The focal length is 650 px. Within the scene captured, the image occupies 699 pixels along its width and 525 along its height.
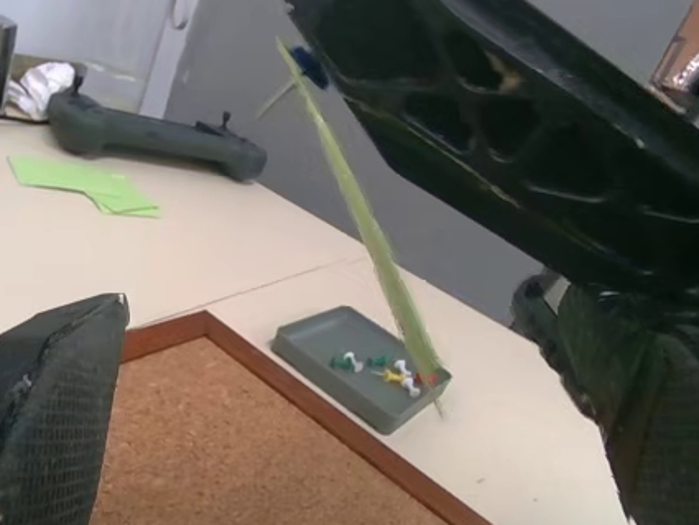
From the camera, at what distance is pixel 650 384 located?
79mm

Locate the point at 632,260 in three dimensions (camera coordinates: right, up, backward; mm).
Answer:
(37, 0, -89)

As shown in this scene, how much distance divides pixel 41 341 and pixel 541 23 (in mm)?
69

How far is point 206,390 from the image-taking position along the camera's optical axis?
30.6 cm

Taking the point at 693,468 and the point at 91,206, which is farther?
the point at 91,206

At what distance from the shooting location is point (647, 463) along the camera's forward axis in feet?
0.266

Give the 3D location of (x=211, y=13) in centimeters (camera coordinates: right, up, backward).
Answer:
(-18.3, 32.9, -84.2)

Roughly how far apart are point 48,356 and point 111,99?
71.1cm

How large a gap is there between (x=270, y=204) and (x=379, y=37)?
624 mm

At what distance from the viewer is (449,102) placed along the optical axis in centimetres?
8.0

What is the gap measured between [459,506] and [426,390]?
114 mm

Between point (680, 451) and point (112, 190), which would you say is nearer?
point (680, 451)

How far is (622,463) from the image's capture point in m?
0.086

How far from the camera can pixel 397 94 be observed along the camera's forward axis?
8.1 centimetres

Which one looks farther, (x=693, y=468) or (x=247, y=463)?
(x=247, y=463)

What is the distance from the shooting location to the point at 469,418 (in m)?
0.425

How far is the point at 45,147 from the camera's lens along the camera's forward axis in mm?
563
